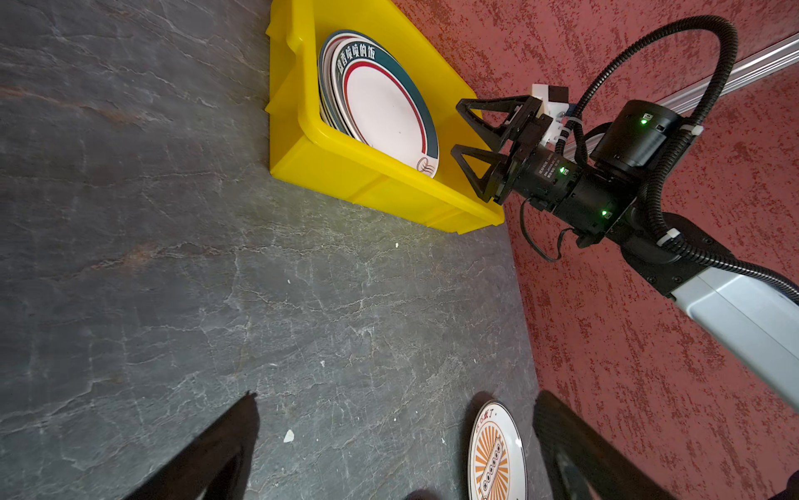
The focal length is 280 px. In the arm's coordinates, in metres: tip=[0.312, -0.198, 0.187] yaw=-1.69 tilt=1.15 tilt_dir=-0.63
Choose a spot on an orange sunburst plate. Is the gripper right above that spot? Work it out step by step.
Orange sunburst plate: at (495, 454)
Going straight down, the gripper lands at: (218, 400)
Gap right in the image ≈ 0.401 m
Gap up in the image ≈ -0.077 m
Image right, in the arm's axes = (cos(yaw), sin(yaw)) = (cos(-1.69), sin(-1.69)) = (-0.119, -0.993)
Image up, in the arm's axes = (-sin(yaw), cos(yaw)) = (0.993, -0.119)
Move = gap right × image right + gap up × image up = 0.401 × (-0.119, -0.993) + (-0.077) × (0.993, -0.119) = (-0.124, -0.389) m
Goal = tip + move = (0.312, -0.198) + (-0.124, -0.389) = (0.188, -0.587) m
Length of the move = √((-0.124)² + (-0.389)²) = 0.408 m
Lined up (within 0.02 m)? 0.408 ≥ 0.02, so no
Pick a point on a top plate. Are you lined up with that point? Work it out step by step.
Top plate: at (385, 108)
Going straight down, the gripper lands at: (218, 400)
Gap right in the image ≈ 0.107 m
Gap up in the image ≈ 0.332 m
Image right, in the arm's axes = (cos(yaw), sin(yaw)) = (cos(-1.69), sin(-1.69)) = (-0.119, -0.993)
Image up, in the arm's axes = (-sin(yaw), cos(yaw)) = (0.993, -0.119)
Move = gap right × image right + gap up × image up = 0.107 × (-0.119, -0.993) + 0.332 × (0.993, -0.119) = (0.317, -0.146) m
Goal = tip + move = (0.312, -0.198) + (0.317, -0.146) = (0.629, -0.344) m
Length of the move = √(0.317² + (-0.146)²) = 0.349 m
Lined up (within 0.02 m)? 0.349 ≥ 0.02, so no
